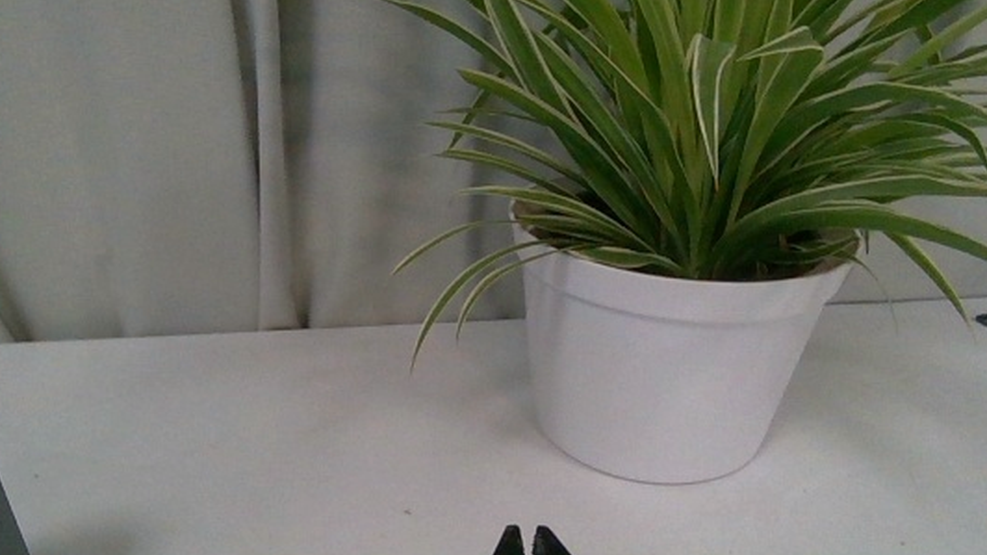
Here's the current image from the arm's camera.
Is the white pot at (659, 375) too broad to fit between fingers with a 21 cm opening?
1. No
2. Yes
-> 1
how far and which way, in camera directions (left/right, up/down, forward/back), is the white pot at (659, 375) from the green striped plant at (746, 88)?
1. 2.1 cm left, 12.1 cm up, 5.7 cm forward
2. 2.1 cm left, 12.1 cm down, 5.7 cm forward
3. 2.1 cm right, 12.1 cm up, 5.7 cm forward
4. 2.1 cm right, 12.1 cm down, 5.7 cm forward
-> 2
